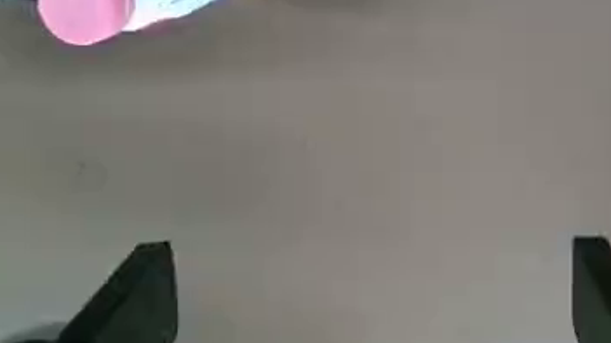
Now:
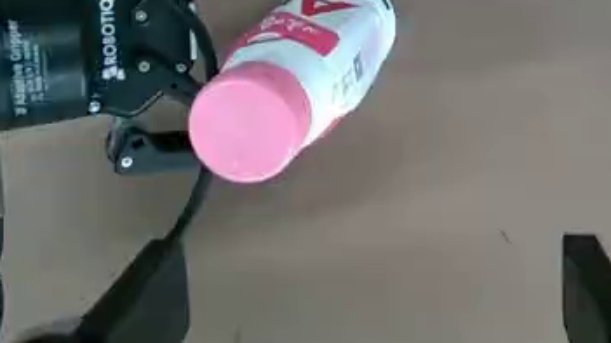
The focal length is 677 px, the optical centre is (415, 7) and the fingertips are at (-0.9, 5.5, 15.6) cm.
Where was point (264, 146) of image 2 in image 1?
[88, 23]
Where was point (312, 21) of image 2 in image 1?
out of view
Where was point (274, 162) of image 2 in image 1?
[92, 36]
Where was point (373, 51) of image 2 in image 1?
out of view
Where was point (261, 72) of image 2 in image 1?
out of view
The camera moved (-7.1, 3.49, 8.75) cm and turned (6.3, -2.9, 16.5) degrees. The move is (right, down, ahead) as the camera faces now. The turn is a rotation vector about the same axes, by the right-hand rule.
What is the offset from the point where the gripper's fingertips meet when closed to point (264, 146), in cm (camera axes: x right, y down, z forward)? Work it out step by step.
Match in image 1: (88, 23)
Lens distortion: small
Corrected for the turn = (88, 23) rotated by (-6.3, 2.9, -16.5) degrees = (152, 183)
Parallax in x = 152 - 264 = -112 px
Pixels from centre = 152 - 415 = -263 px
Depth = (focal length × move right - pixels from centre × move ahead) / parallax = (677 × (-7.1) - (-263) × 8.75) / (-112) = (-4806.7 - (-2301.25)) / (-112) = -2505.45 / (-112) = 22.4 cm
Right of the camera = (x - centre x) × depth / focal length = (264 - 415) × 22.4 / 677 = -5.0 cm
Down from the camera = (y - centre y) × depth / focal length = (146 - 7) × 22.4 / 677 = 4.6 cm
From the fingertips = (right, down, depth) - fingertips = (-5.0, 4.6, 22.4) - (-0.9, 5.5, 15.6) = (-4.1, -0.9, 6.8) cm
If I closed now, would that point be between the fingertips? no
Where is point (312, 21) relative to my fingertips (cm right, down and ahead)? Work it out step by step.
Match in image 1: out of view, so can't triangulate
Depth ≈ 28.3 cm
Right of the camera = (x - centre x) × depth / focal length = (312 - 415) × 28.3 / 677 = -4.3 cm
Down from the camera = (y - centre y) × depth / focal length = (21 - 7) × 28.3 / 677 = 0.6 cm
From the fingertips = (right, down, depth) - fingertips = (-4.3, 0.6, 28.3) - (-0.9, 5.5, 15.6) = (-3.4, -4.9, 12.7) cm
If I closed now, would that point be between the fingertips? no
